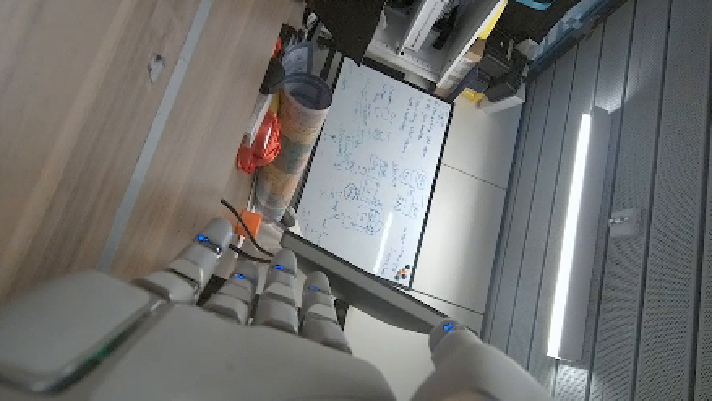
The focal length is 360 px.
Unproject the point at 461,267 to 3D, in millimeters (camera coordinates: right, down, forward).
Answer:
(716, 428, 2436)

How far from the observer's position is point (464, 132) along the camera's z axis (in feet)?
8.767

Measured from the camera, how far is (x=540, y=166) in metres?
2.396

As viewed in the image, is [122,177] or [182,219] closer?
[122,177]

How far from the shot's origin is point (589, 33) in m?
2.382

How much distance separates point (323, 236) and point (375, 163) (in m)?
0.522

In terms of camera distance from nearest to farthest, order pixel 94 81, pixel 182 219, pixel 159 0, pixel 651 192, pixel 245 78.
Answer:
pixel 94 81
pixel 159 0
pixel 182 219
pixel 245 78
pixel 651 192

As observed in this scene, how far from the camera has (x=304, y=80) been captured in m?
0.851

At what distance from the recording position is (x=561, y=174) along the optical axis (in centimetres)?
217.2

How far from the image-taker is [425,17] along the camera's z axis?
218.4cm

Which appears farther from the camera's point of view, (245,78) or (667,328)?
(667,328)

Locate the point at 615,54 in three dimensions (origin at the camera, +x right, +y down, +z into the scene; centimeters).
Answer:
(142.4, -72.8, 209.8)

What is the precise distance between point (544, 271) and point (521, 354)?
0.448 metres

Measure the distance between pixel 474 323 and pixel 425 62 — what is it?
5.333ft

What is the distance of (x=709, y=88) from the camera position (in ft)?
4.958

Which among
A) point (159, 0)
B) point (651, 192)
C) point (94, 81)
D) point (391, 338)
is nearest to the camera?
point (94, 81)

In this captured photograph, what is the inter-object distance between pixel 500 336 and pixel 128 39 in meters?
2.390

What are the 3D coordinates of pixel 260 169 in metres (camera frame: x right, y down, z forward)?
(-0.263, -0.074, 0.987)

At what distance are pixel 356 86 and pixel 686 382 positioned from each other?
197.3cm

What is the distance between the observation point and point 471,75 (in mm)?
2395

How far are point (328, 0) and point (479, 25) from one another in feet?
4.503

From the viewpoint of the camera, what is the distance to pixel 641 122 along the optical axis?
1.771 meters

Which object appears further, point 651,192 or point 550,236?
point 550,236
